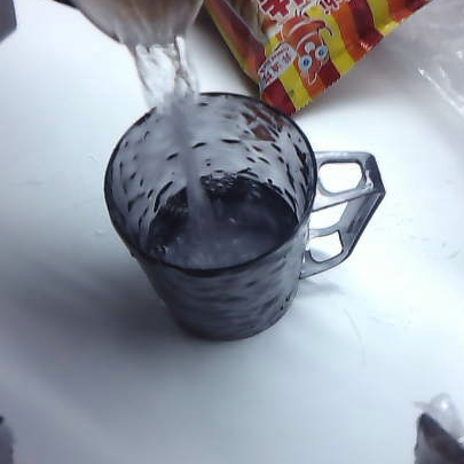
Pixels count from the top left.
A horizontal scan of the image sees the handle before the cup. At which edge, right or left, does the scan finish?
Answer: left
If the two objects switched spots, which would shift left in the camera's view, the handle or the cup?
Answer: the handle
